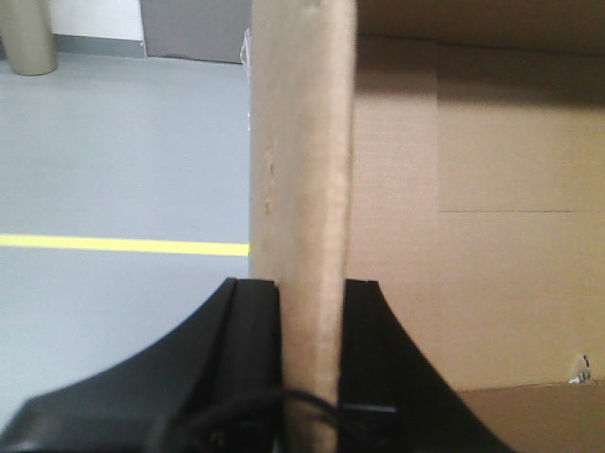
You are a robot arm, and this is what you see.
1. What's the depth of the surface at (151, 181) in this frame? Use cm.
Roughly 192.7 centimeters from the viewpoint.
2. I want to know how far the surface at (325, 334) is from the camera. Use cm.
Close to 8.1 centimeters.
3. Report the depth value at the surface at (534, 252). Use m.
Looks like 0.360 meters.
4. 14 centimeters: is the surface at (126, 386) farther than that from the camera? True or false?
False
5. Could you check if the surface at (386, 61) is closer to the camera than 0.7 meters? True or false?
True
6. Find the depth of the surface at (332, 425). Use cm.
Looks like 7.3 centimeters.
